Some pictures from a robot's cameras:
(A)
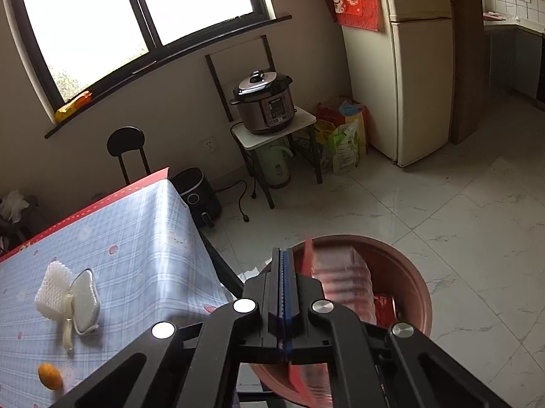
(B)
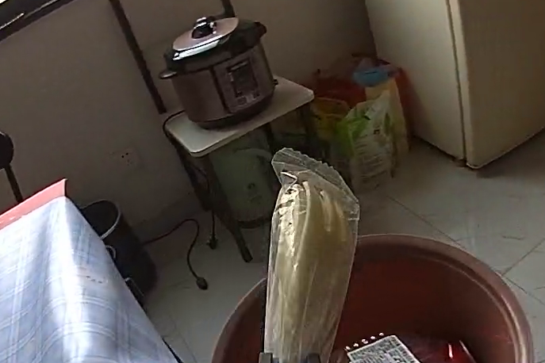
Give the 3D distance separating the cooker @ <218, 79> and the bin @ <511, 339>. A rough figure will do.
104 centimetres.
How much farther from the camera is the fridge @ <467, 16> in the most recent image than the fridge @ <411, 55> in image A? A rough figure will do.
18 centimetres.
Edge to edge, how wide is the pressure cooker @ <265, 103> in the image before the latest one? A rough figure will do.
27 centimetres.
